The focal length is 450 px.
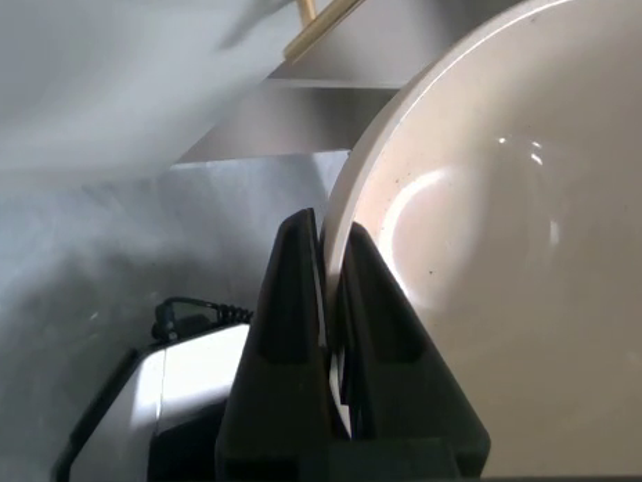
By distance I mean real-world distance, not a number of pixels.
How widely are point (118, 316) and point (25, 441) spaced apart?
0.743 feet

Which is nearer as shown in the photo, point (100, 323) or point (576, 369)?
point (576, 369)

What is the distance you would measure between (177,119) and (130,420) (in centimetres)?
34.6

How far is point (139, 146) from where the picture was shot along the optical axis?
0.47m

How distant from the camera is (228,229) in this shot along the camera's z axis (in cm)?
81.9

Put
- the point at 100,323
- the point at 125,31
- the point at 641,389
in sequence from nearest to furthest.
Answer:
the point at 641,389 < the point at 125,31 < the point at 100,323

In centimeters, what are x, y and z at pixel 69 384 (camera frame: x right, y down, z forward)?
(-39.5, 22.5, 67.4)

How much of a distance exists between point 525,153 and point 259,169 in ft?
2.35

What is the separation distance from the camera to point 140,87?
31.5 centimetres

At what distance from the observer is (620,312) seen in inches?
6.55

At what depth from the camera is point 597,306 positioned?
170 mm

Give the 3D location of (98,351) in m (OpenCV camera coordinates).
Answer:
(-0.359, 0.177, 0.696)

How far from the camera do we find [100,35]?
233mm

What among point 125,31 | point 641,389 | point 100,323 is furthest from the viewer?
point 100,323

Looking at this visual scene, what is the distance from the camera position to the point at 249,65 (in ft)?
1.10

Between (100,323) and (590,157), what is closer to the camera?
(590,157)

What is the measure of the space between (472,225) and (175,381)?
0.47 metres

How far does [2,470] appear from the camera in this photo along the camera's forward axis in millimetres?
626

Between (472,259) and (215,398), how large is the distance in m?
0.48

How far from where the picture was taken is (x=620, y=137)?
0.16 metres

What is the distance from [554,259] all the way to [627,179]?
3.6 centimetres

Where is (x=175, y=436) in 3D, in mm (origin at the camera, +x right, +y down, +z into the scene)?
(-182, 243, 541)

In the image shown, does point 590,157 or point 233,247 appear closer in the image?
point 590,157
